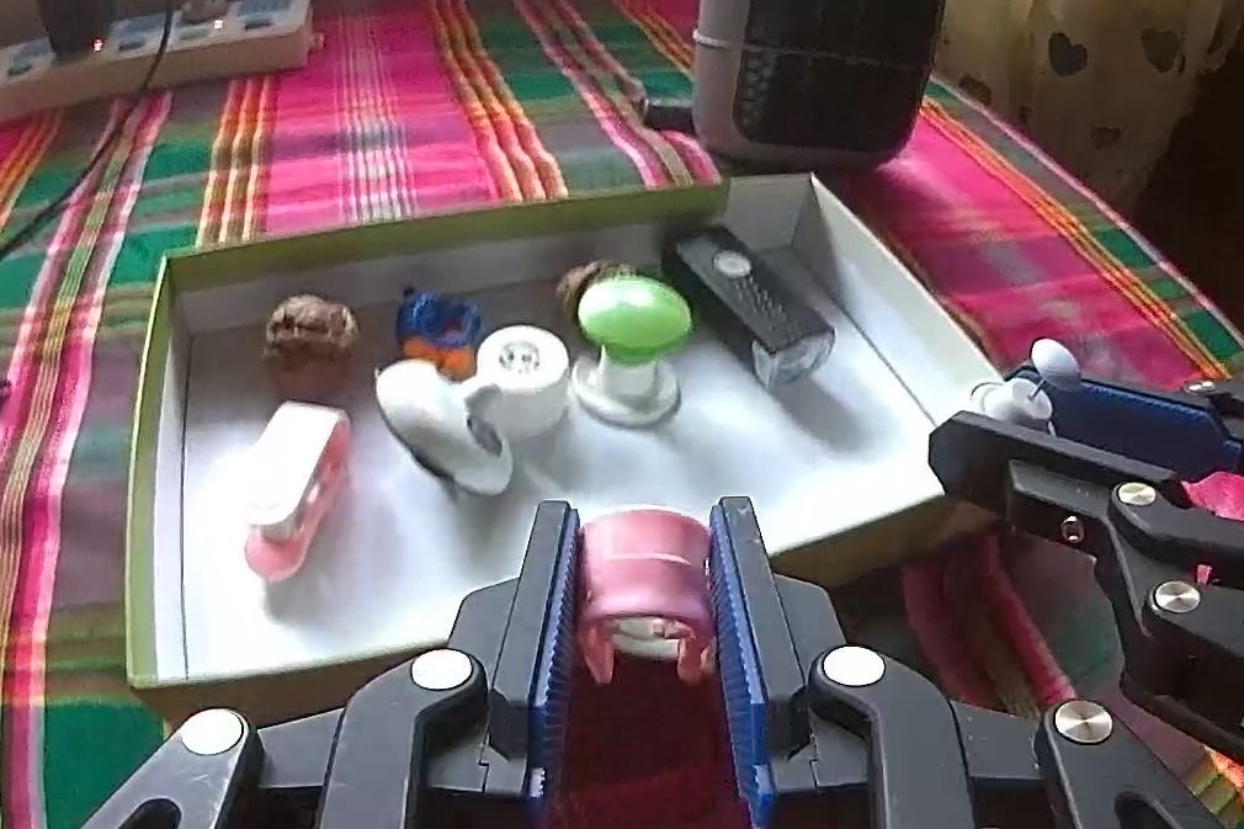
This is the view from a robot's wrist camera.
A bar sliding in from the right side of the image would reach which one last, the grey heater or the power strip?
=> the power strip
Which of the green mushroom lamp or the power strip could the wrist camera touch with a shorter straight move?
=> the green mushroom lamp
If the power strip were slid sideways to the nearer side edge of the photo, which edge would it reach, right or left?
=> left
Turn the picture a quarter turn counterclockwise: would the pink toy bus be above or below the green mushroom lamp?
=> below
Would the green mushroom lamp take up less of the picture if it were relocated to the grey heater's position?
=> yes
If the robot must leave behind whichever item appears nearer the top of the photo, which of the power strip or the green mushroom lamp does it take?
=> the green mushroom lamp
